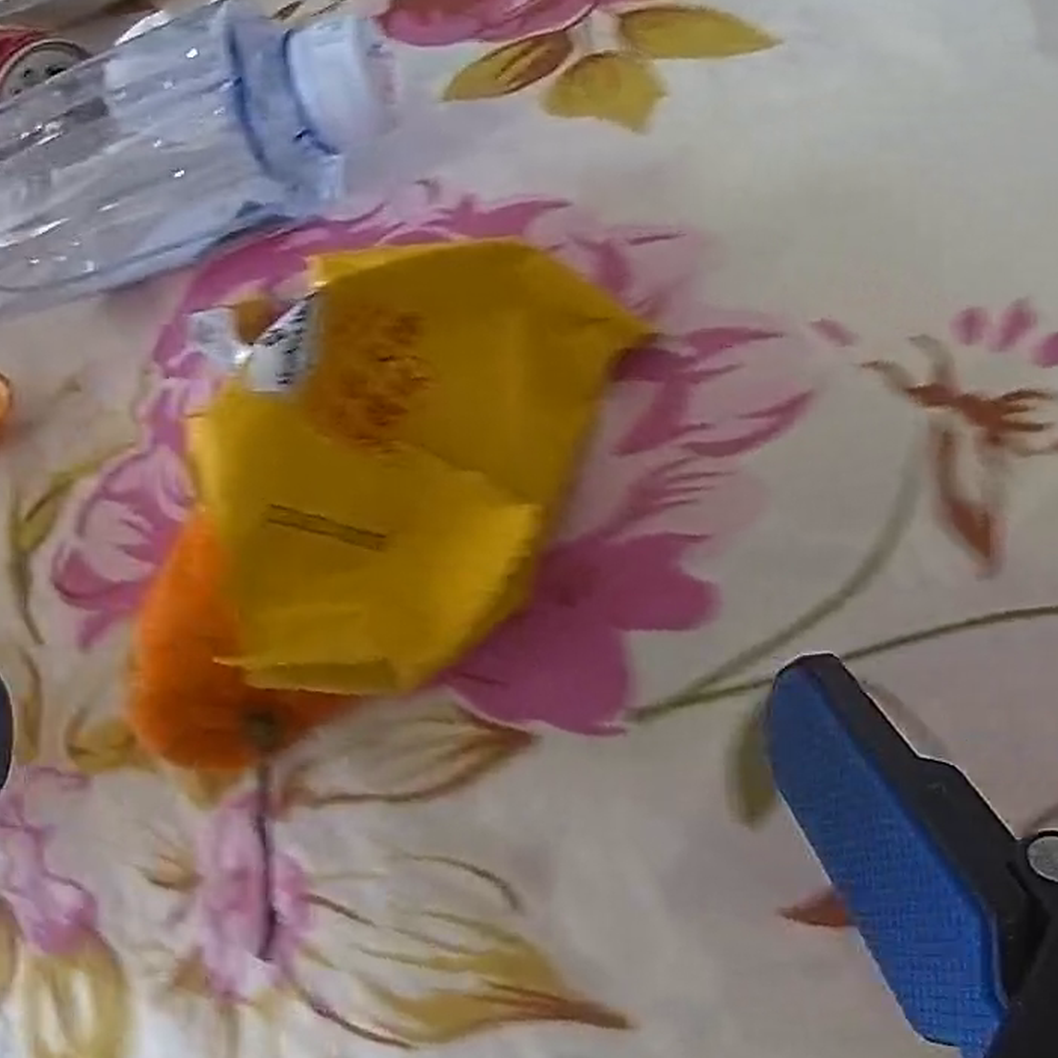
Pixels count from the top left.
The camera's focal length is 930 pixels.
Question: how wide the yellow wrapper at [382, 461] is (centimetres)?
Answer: About 5.6 centimetres

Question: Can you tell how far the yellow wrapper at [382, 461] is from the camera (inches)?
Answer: About 6.3 inches

